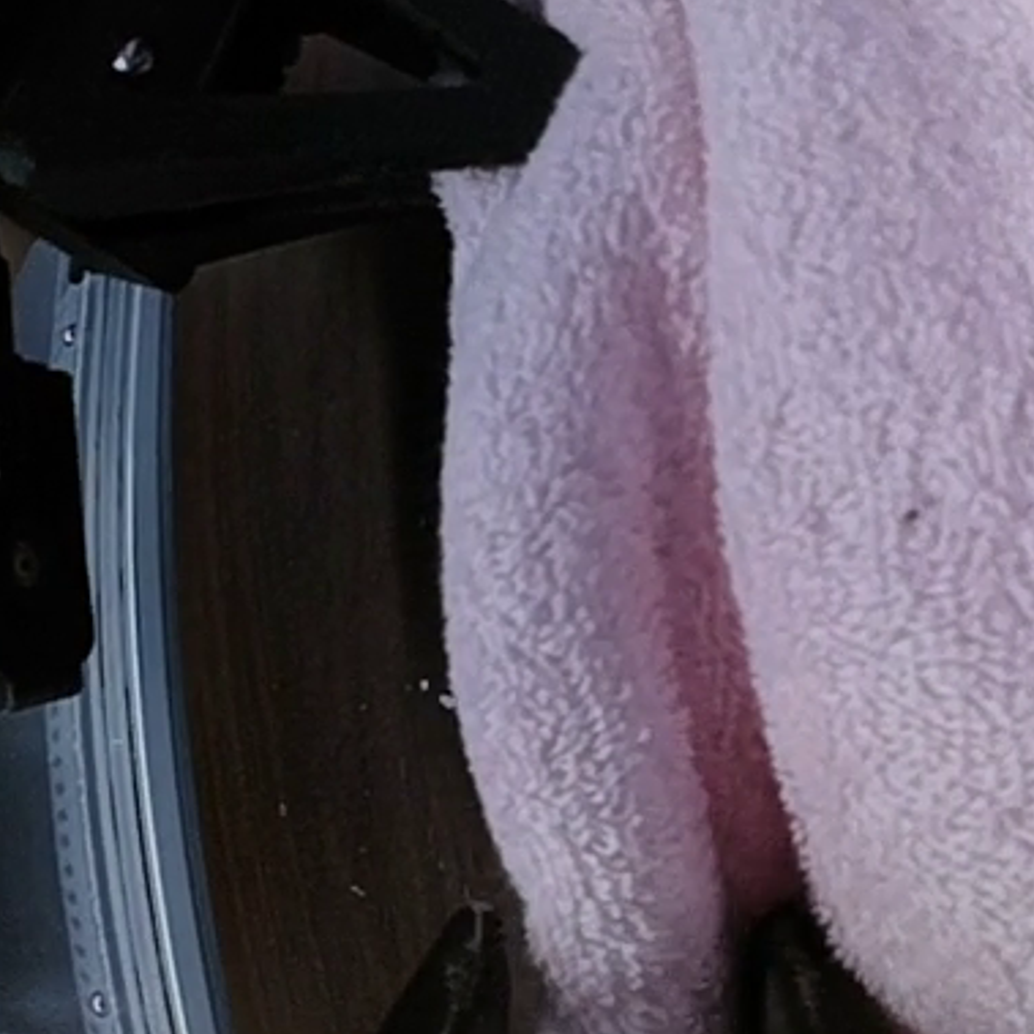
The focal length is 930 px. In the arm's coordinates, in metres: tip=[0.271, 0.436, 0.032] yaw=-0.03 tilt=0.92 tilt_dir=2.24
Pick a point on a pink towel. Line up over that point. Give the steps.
Pink towel: at (964, 456)
Going straight down, the gripper lands at: (631, 948)
Error right in the image ≈ 0.037 m
Error up in the image ≈ 0.051 m
Image right, in the arm's axes = (cos(yaw), sin(yaw)) = (cos(-0.03), sin(-0.03)) = (1.000, -0.030)
Image up, in the arm's axes = (-sin(yaw), cos(yaw)) = (0.030, 1.000)
Move = error right × image right + error up × image up = 0.037 × (1.000, -0.030) + 0.051 × (0.030, 1.000) = (0.039, 0.050) m
Target = tip + move = (0.271, 0.436) + (0.039, 0.050) = (0.310, 0.486) m
Length of the move = √(0.039² + 0.050²) = 0.063 m
Lined up to begin with (within 0.02 m)? 0.063 ≥ 0.02, so no
